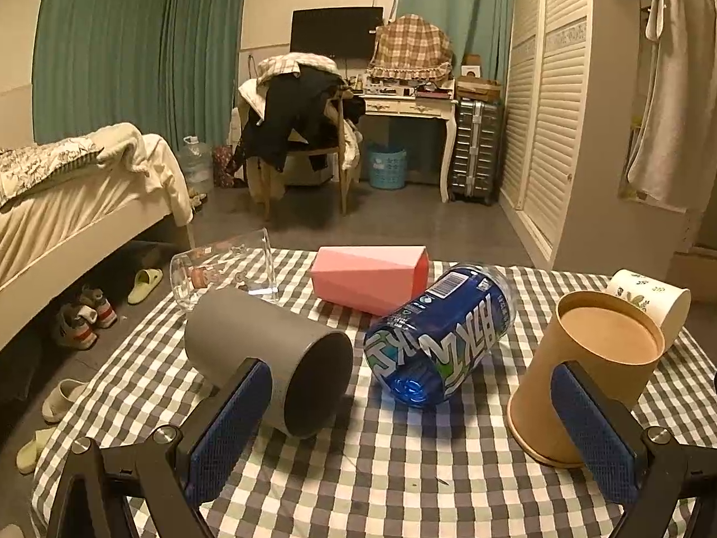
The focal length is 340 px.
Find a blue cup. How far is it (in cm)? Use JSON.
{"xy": [440, 335], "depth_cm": 19.8}
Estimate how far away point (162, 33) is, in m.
2.156
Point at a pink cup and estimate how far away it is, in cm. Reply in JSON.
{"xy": [370, 277], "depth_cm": 28.8}
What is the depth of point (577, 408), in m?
0.087
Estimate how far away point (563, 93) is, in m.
1.339
